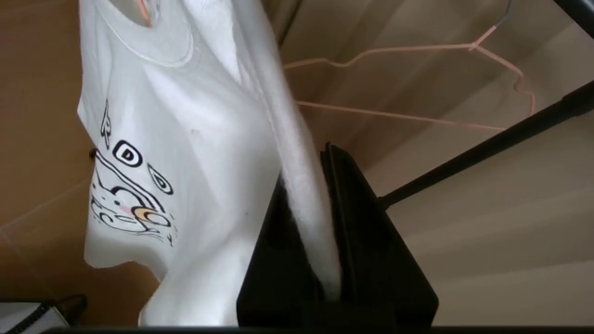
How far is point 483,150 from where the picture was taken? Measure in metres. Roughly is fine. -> 0.33 m
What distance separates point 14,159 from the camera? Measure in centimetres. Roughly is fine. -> 105 cm
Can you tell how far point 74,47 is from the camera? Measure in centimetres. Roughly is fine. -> 132 cm
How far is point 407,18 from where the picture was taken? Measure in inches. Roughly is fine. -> 21 in
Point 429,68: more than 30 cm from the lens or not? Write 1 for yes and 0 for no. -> 1
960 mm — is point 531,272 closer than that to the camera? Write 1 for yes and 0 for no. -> 1
